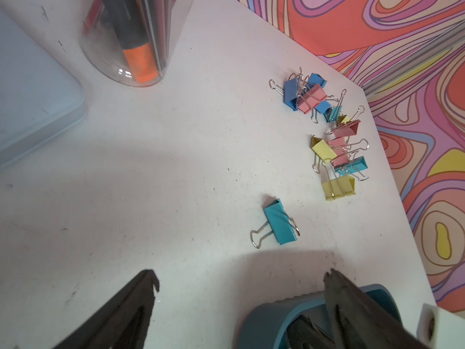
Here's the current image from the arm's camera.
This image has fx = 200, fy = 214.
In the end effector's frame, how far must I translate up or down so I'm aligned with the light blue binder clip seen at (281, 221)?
8.3 cm down
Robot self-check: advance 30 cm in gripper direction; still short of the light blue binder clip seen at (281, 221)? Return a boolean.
false
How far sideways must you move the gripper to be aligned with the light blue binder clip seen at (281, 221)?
5.6 cm to the right
